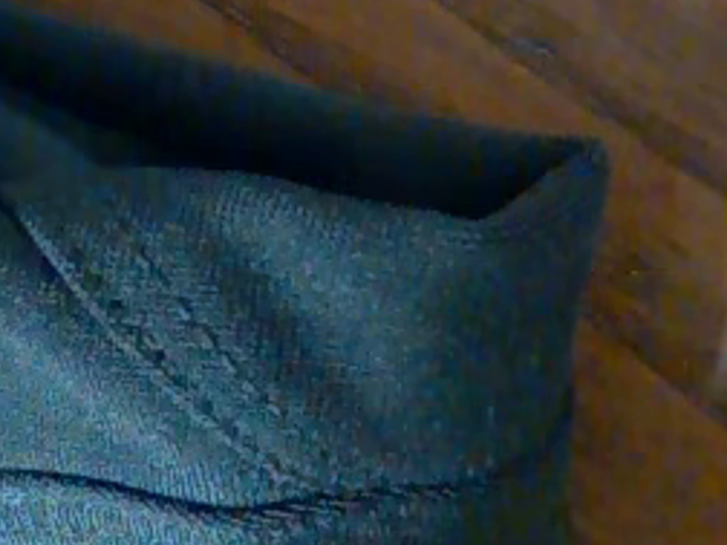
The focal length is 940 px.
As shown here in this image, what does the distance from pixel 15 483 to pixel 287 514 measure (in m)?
0.040

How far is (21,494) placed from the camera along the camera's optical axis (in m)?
0.111

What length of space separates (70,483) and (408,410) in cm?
4.5

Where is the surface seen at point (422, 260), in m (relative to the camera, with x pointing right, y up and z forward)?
(0.005, 0.001, 0.087)

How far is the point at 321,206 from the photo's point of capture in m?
0.090

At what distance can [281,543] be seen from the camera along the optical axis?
93 mm

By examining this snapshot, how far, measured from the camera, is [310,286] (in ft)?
0.300

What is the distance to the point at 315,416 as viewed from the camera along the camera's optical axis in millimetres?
93

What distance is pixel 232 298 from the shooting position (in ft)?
0.305

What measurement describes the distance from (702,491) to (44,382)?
71mm

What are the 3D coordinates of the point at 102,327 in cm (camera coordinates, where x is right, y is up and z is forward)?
(-2.8, -0.6, 9.9)

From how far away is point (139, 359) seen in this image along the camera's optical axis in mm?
97

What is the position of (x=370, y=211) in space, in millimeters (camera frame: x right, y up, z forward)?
(0, 6, 88)

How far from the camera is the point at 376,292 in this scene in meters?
0.089

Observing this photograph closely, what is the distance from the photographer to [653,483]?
78 mm

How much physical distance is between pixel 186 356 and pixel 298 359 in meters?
0.012
